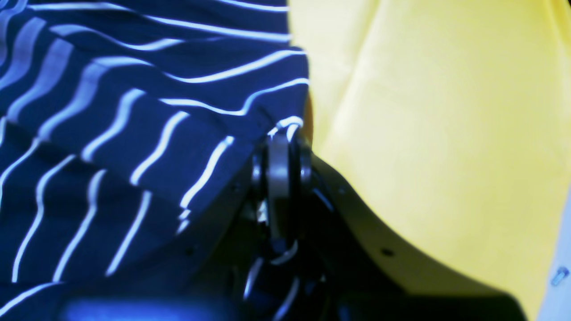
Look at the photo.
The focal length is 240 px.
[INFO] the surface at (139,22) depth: 16.5 cm
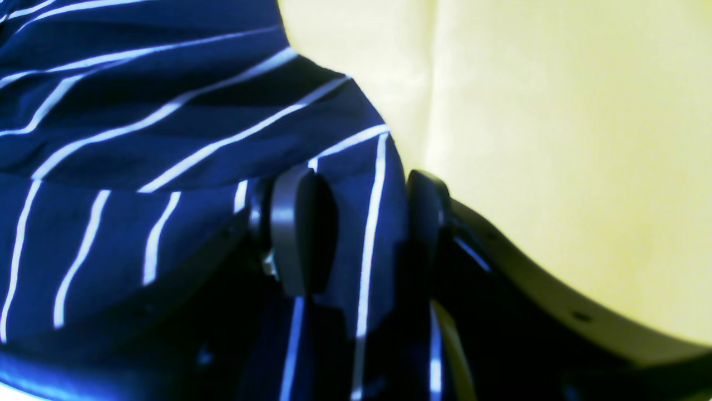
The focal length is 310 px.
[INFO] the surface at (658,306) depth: 11.4 cm
